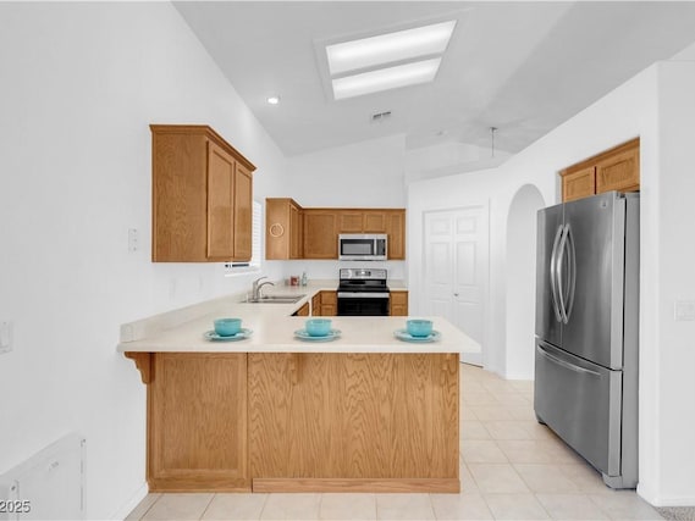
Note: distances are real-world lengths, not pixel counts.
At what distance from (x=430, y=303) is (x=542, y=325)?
245cm

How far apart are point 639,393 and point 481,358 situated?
2.75 m

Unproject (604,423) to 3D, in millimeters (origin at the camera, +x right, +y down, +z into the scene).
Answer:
(1550, 988, 2497)

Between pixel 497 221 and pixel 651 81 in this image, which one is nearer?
pixel 651 81

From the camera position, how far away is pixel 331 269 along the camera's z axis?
260 inches

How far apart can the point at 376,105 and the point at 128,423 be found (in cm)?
410

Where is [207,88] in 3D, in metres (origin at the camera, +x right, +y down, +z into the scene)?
(-1.07, -1.32, 3.19)

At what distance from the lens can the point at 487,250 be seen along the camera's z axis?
4990 mm

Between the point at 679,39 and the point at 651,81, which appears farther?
the point at 679,39

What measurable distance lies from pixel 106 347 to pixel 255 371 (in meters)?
0.78

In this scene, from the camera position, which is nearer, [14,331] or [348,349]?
[14,331]

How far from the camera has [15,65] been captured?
1478 mm

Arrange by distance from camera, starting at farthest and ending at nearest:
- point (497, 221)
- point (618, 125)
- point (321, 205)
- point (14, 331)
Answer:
point (321, 205), point (497, 221), point (618, 125), point (14, 331)

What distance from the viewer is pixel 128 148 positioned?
2.20 m

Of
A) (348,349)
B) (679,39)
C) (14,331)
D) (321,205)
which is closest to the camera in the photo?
(14,331)

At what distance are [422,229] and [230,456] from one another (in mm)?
4061

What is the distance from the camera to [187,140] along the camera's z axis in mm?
2391

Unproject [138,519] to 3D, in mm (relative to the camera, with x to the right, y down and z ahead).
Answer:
(-1086, 1348, 2180)

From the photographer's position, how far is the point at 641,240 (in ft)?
7.97

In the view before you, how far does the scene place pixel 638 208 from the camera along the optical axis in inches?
96.2

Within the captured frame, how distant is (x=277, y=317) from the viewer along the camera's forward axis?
303 cm

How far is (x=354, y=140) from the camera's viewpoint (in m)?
6.36

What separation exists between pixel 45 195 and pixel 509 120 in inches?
214
